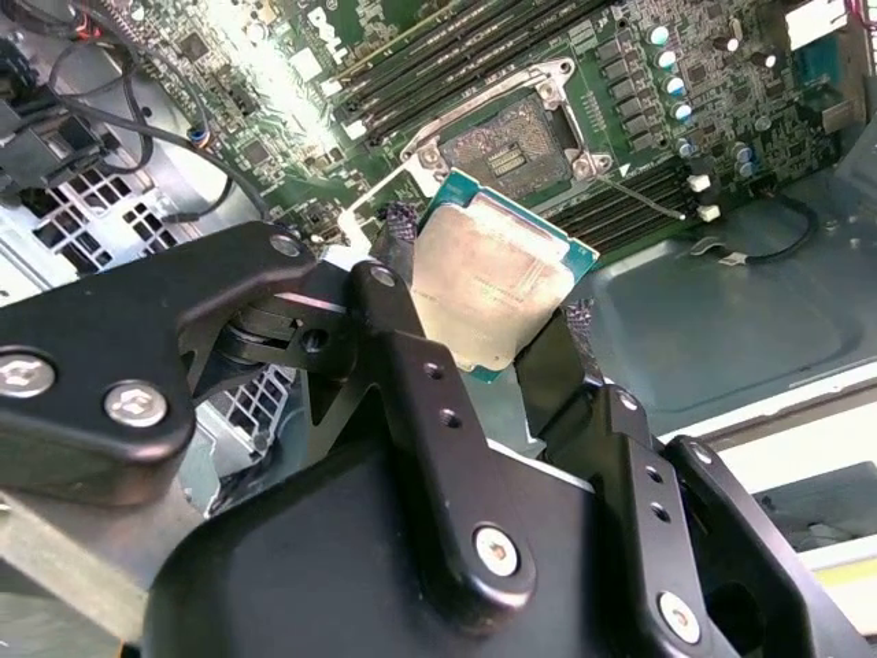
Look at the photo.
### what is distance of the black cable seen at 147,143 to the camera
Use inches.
Roughly 11.5in.

